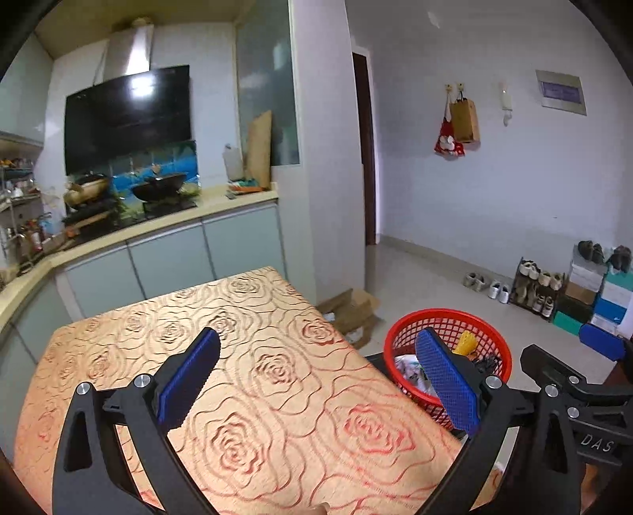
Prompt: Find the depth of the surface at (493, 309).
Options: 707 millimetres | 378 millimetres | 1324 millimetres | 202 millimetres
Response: 1324 millimetres

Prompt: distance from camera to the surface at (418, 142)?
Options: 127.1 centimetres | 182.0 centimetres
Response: 182.0 centimetres

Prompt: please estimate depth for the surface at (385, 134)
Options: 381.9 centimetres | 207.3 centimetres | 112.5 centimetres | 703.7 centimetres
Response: 207.3 centimetres

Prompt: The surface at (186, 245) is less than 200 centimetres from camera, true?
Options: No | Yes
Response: Yes

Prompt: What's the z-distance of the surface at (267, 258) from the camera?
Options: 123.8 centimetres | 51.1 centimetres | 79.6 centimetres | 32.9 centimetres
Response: 123.8 centimetres

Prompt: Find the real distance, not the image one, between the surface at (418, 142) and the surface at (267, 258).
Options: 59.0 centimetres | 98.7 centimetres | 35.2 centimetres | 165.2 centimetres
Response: 165.2 centimetres

